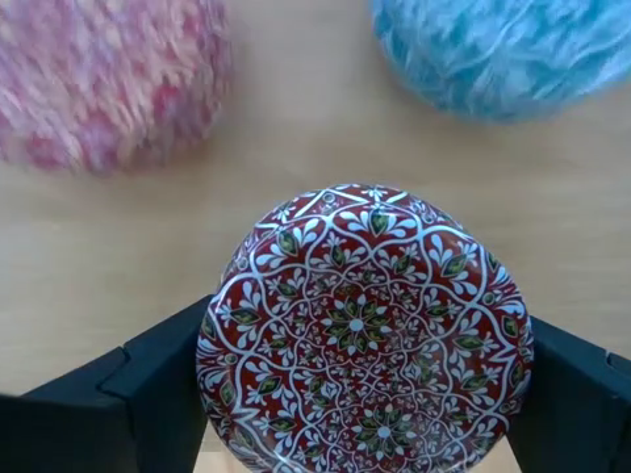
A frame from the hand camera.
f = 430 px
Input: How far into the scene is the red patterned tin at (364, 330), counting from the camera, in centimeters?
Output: It's roughly 7.4 centimeters from the lens.
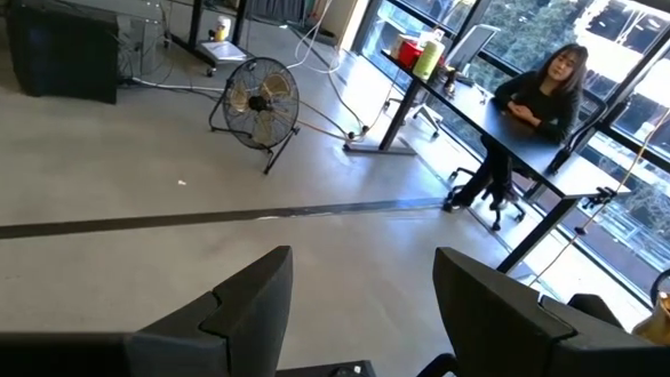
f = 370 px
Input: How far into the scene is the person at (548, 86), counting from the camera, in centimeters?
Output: It's roughly 238.9 centimeters from the lens.
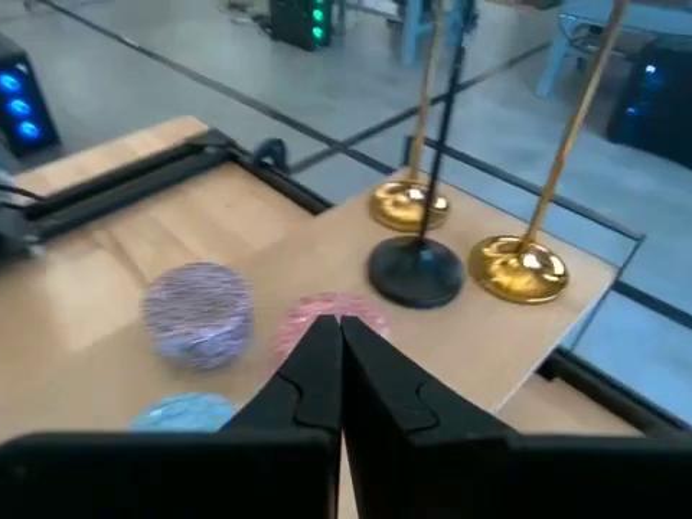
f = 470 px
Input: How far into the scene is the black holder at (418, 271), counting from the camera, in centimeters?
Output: It's roughly 32.4 centimeters from the lens.
